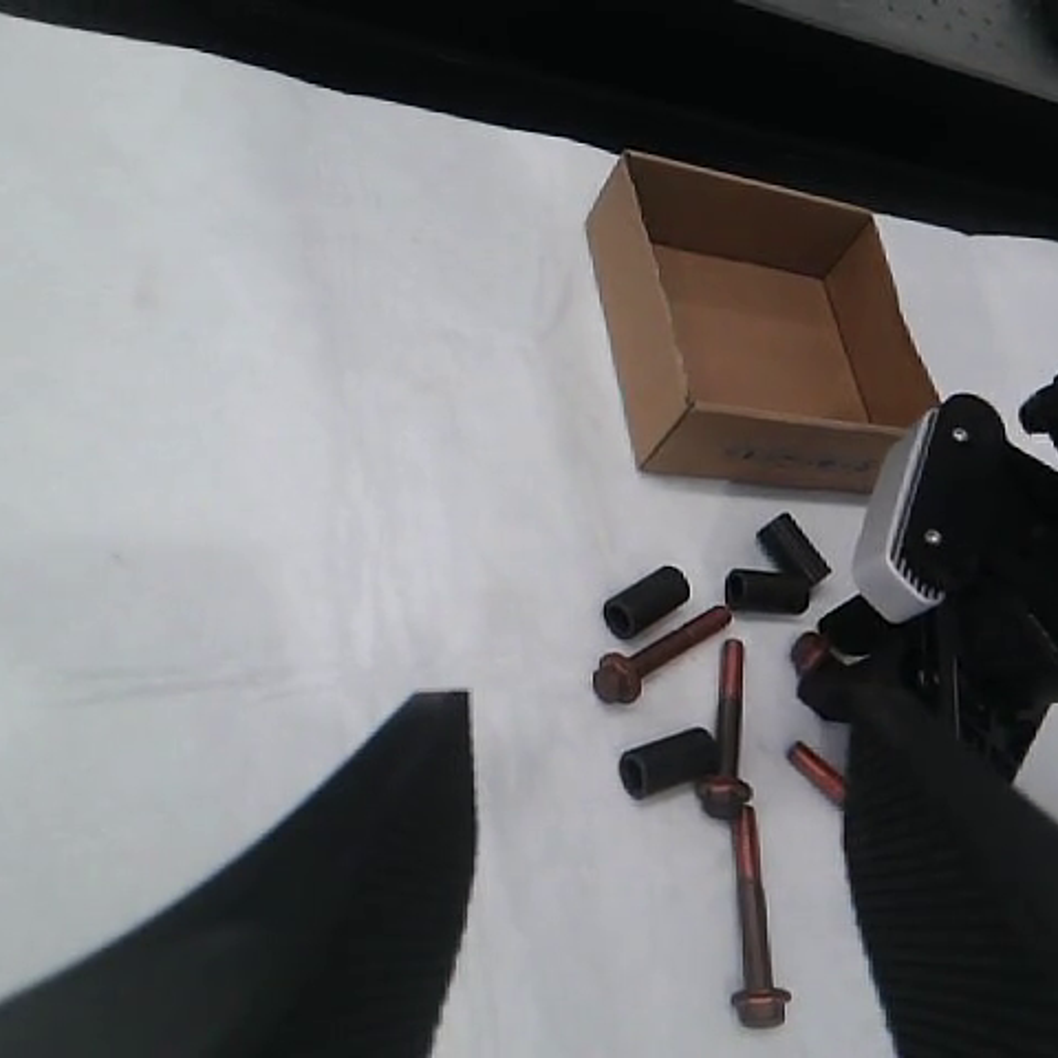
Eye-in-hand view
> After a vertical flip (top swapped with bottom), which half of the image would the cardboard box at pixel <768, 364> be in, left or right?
right
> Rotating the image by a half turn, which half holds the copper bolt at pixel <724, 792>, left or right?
left
